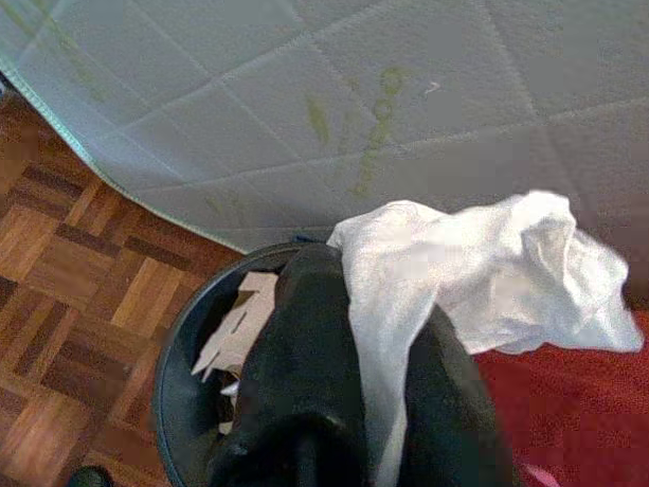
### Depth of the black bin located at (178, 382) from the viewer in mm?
444

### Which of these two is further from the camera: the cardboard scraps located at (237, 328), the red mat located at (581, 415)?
cardboard scraps

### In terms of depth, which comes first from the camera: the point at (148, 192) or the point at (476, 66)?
point at (476, 66)

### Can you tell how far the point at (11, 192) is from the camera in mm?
775

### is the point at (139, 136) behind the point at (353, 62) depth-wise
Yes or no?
yes

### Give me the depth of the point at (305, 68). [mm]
275

